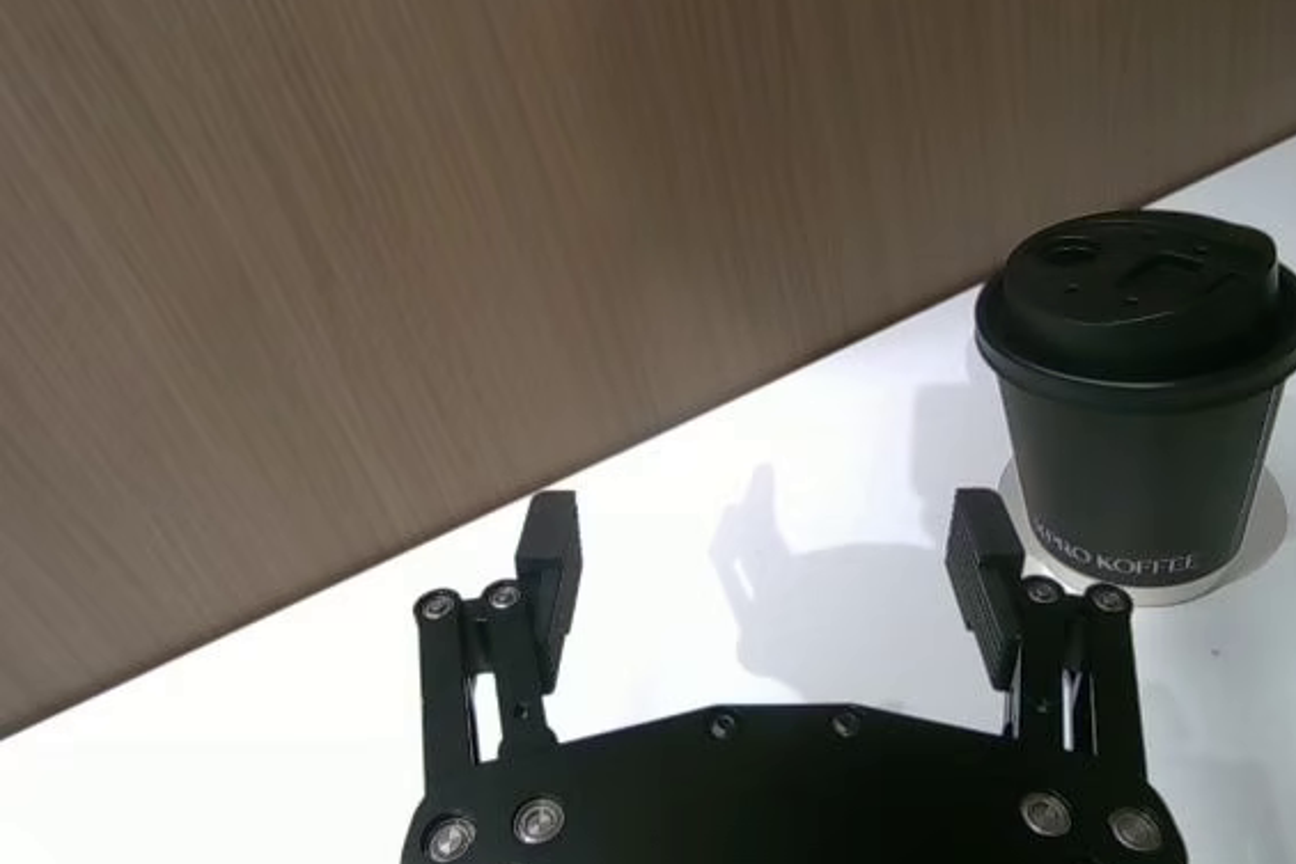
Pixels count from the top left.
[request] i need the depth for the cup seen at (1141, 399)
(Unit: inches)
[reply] 8.8 inches
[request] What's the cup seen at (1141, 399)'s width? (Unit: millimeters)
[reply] 87 millimeters
